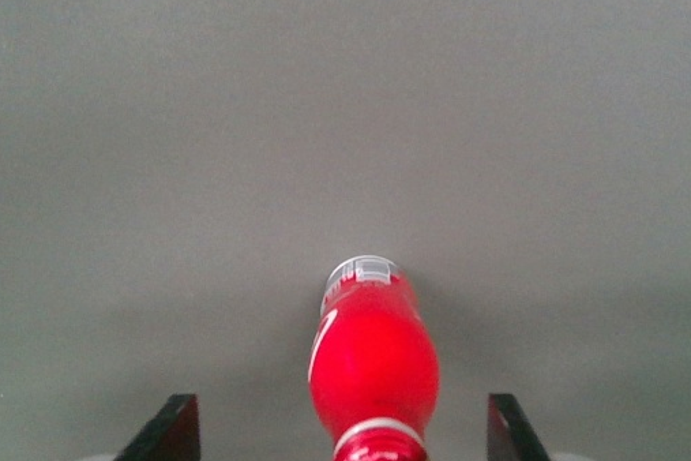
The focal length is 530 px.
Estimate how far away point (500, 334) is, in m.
0.327
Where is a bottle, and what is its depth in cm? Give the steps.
Position in the image: (374, 368)
Endpoints: (314, 403), (435, 403)
Size in the image = 435 - 314 = 121 px
Real size: about 4.3 cm
Distance = focal length * real size / size in the image = 530 * 4.3 / 121 = 18.8 cm
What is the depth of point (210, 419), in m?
0.338
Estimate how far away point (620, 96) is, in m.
0.299
